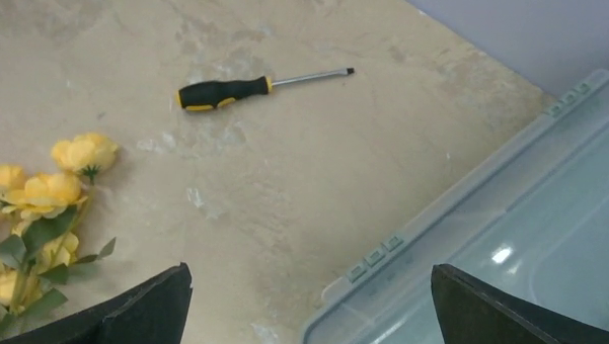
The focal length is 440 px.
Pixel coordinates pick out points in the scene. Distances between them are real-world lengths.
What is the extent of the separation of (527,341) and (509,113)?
49.4 centimetres

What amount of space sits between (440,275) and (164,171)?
0.390 meters

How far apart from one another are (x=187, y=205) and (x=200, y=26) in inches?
8.34

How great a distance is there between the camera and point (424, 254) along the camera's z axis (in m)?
0.331

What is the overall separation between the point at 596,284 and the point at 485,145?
0.259 m

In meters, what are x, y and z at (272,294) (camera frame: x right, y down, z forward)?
(-0.033, 0.126, 0.454)

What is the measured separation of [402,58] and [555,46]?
0.547 ft

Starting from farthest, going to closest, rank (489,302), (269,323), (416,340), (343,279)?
1. (269,323)
2. (343,279)
3. (416,340)
4. (489,302)

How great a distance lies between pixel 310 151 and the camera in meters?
0.492

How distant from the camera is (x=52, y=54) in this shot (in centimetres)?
49.6

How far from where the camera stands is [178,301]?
0.132m

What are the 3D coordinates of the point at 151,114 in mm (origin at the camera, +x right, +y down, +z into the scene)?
(-168, -63, 488)

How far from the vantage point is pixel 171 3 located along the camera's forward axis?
0.521m

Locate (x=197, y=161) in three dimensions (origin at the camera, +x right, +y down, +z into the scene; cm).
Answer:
(-11.6, -1.2, 48.0)

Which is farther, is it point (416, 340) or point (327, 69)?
point (327, 69)

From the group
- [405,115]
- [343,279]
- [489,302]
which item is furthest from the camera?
[405,115]

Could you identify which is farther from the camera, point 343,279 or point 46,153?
point 46,153

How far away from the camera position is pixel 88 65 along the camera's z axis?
0.496 meters

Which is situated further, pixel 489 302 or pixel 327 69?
pixel 327 69

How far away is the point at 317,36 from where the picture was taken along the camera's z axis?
52.4cm

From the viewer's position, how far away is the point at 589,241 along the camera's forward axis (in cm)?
28.5

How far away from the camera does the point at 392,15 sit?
21.22 inches

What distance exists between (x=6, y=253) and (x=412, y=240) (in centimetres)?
35.3
